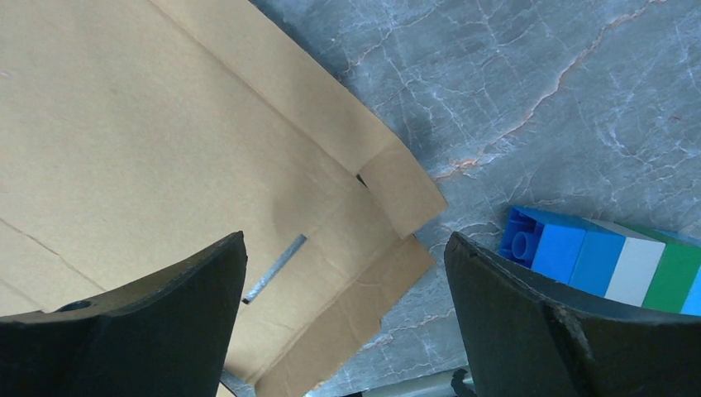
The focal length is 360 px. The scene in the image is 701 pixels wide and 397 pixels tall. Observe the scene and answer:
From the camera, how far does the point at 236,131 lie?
0.558 feet

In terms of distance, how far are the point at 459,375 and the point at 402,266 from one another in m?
0.086

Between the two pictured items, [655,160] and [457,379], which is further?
[457,379]

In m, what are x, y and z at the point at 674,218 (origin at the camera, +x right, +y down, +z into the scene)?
(0.174, 0.010, 0.189)

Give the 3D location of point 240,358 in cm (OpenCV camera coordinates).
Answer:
(-6.1, 8.9, 20.0)

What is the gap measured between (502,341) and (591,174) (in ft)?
0.431

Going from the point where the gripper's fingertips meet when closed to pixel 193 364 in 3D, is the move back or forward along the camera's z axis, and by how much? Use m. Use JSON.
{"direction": "back", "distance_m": 0.051}

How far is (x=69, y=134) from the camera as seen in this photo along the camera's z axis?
0.549 feet

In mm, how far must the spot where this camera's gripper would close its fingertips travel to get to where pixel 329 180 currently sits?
39

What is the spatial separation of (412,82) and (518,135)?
2.34 inches

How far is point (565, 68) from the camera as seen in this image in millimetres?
169

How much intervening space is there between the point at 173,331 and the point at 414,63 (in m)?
0.144

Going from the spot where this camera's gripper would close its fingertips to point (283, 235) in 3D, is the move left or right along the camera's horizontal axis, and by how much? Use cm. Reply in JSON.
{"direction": "left", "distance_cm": 3.2}

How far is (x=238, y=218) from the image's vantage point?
0.180m

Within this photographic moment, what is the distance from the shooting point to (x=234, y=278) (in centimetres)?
13.2

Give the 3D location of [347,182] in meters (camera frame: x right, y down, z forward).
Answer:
(-0.001, -0.009, 0.178)

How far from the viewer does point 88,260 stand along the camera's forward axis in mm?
183

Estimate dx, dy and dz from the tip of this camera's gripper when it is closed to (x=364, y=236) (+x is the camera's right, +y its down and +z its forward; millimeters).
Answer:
(10, 2, 35)

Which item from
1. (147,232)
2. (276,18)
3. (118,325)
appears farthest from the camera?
(147,232)

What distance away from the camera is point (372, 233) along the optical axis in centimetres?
18.4

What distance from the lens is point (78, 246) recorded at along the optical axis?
181mm

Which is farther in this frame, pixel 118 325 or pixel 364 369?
pixel 364 369

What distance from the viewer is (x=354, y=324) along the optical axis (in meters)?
0.178

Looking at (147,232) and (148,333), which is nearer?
(148,333)

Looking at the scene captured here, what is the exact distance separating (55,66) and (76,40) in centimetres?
1.5

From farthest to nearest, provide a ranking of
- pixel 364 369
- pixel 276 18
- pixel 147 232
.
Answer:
pixel 364 369 → pixel 147 232 → pixel 276 18

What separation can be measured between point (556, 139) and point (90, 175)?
23.0 centimetres
